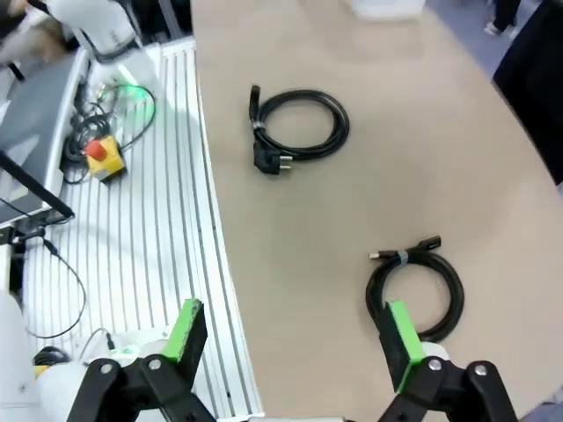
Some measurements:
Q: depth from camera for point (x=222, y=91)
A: 55.1 cm.
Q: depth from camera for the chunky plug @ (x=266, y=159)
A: 45.1 cm.
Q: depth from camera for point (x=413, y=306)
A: 38.3 cm.
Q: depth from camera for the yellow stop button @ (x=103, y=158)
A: 61.7 cm.
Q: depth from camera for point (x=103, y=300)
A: 56.3 cm.
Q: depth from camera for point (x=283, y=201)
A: 45.6 cm.
